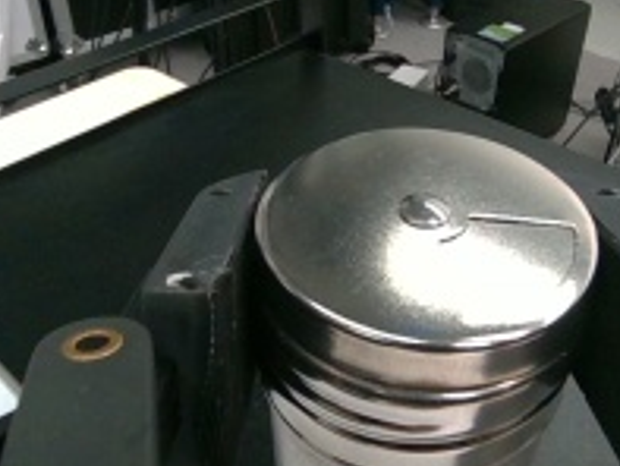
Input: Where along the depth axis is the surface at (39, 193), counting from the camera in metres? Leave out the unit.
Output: 0.248
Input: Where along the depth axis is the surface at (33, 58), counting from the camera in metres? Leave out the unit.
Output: 1.821
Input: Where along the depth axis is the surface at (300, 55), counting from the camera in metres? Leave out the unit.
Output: 0.334
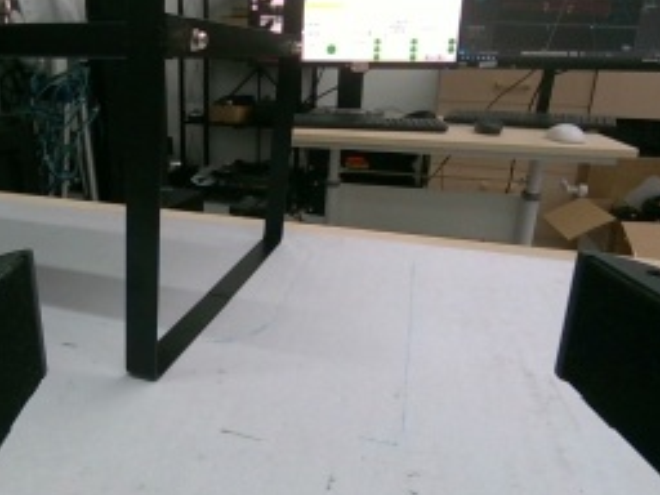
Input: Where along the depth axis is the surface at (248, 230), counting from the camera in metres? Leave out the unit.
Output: 0.451
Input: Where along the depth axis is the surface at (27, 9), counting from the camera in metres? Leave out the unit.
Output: 2.085
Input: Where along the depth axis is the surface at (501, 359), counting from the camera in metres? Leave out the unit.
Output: 0.283
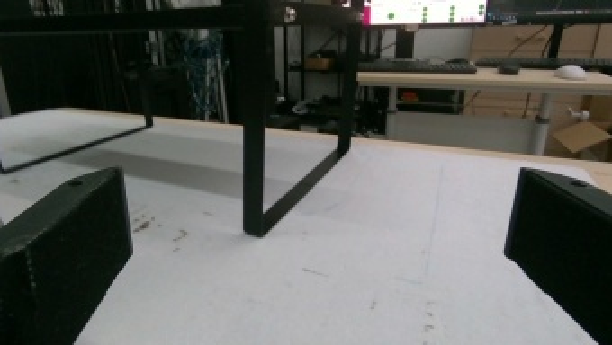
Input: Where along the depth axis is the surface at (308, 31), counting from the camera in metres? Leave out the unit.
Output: 3.287
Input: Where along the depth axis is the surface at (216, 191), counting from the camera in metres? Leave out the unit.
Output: 0.335
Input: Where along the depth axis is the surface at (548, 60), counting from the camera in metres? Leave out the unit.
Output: 1.450
